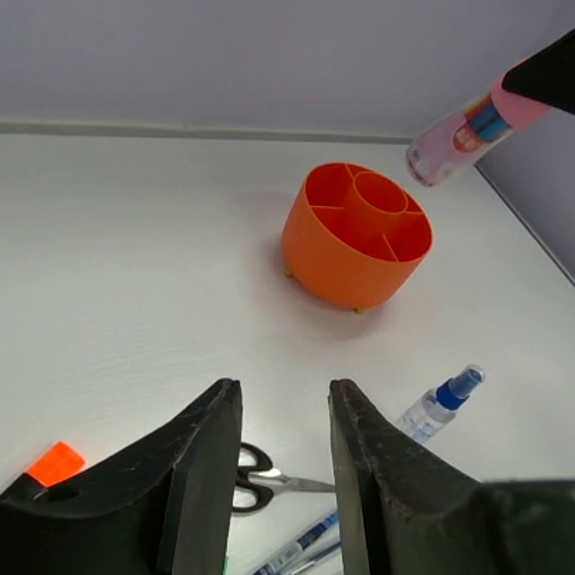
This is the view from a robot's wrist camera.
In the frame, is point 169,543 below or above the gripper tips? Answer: In the frame, point 169,543 is below the gripper tips.
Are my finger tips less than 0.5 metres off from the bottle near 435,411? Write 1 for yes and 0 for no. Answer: 1
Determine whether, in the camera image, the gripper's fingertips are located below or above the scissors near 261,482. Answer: In the camera image, the gripper's fingertips are above the scissors near 261,482.
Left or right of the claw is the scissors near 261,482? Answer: I'm going with left.
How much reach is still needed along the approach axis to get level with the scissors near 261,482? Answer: Looks like 105 millimetres.
